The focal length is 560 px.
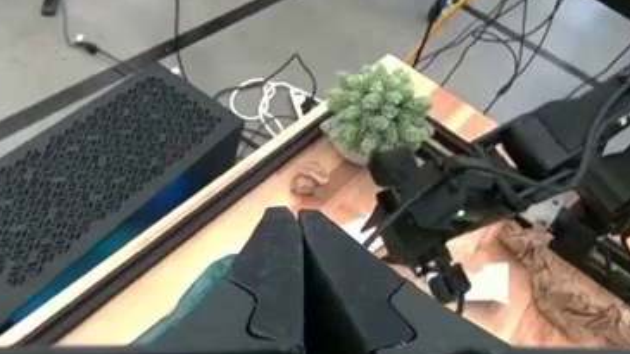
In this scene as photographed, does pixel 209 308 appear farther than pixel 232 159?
No

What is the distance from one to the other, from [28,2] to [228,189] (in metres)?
1.78

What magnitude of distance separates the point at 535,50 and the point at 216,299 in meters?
2.92

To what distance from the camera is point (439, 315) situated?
2.70 inches

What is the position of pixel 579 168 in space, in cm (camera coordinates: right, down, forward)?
(24.6, -0.9, 55.4)

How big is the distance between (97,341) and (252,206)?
25.9 centimetres

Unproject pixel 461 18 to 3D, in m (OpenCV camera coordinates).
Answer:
(0.693, -0.761, 2.715)

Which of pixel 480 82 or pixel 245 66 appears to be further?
pixel 480 82

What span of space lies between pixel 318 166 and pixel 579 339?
0.40 m

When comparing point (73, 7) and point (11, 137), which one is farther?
point (73, 7)

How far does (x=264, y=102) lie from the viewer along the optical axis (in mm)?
1978

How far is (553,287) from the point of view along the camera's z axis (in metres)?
0.79

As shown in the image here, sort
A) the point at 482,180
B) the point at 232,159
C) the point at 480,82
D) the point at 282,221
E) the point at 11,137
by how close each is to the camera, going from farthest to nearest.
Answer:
the point at 480,82 > the point at 11,137 > the point at 232,159 > the point at 482,180 > the point at 282,221

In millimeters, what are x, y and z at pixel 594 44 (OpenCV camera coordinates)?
(1394, -672, 2925)

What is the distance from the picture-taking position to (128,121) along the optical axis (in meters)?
1.04

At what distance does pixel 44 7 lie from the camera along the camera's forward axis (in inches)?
79.32

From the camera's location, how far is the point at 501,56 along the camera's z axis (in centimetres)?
261.3

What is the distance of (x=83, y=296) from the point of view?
58.7 cm

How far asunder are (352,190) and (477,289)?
0.21 meters

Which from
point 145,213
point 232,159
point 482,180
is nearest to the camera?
point 482,180

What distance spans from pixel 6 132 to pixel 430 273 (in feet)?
4.87

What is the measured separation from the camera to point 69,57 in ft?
6.25

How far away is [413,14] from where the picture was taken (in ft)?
8.90
